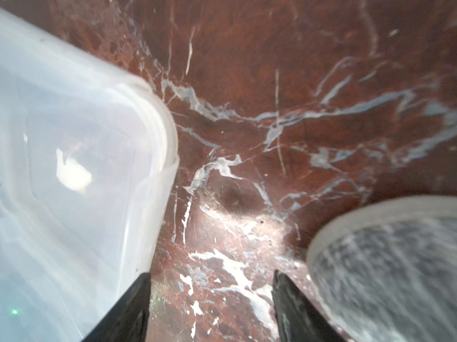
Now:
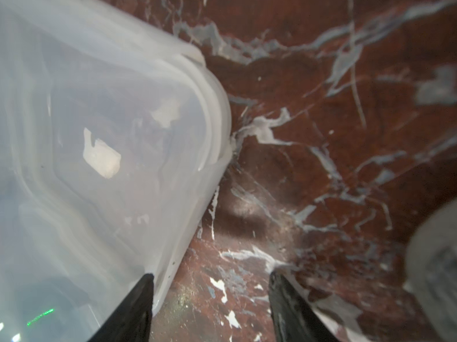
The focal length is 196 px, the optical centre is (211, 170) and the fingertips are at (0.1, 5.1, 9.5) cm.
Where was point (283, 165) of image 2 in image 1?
[236, 192]
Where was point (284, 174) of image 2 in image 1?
[237, 198]
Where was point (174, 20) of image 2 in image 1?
[162, 77]
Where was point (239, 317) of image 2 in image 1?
[202, 306]
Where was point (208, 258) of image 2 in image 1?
[179, 258]
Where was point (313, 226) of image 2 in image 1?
[254, 236]
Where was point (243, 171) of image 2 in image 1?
[208, 193]
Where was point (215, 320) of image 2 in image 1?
[182, 310]
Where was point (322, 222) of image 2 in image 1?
[260, 233]
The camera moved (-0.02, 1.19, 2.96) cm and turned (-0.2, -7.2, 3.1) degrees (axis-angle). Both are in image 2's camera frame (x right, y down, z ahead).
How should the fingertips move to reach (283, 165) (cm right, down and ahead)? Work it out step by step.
Match in image 1: (236, 192)
Lens distortion: small, but non-square pixels can throw off triangulation
Depth: about 7.8 cm
Right of the camera = (x - centre x) * depth / focal length = (283 - 211) * 7.8 / 196 = 2.9 cm
Down from the camera = (y - centre y) * depth / focal length = (165 - 170) * 7.8 / 196 = -0.2 cm
Offset = (right, down, depth) - fingertips = (2.9, -0.2, 7.8) - (0.1, 5.1, 9.5) = (2.8, -5.3, -1.7) cm
Would closing now pinch that exact spot? no
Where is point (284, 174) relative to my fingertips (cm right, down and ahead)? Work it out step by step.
Match in image 1: (237, 198)
Lens distortion: small, but non-square pixels can throw off triangulation
Depth: about 7.8 cm
Right of the camera = (x - centre x) * depth / focal length = (284 - 211) * 7.8 / 196 = 2.9 cm
Down from the camera = (y - centre y) * depth / focal length = (174 - 170) * 7.8 / 196 = 0.2 cm
Offset = (right, down, depth) - fingertips = (2.9, 0.2, 7.8) - (0.1, 5.1, 9.5) = (2.8, -4.9, -1.7) cm
Would closing now pinch that exact spot? no
